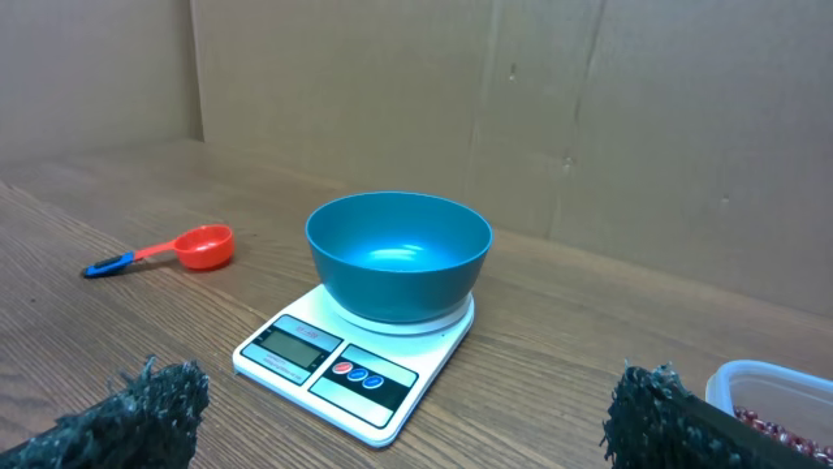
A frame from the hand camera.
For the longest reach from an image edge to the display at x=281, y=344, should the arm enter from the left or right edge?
right

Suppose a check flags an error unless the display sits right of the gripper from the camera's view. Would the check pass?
no

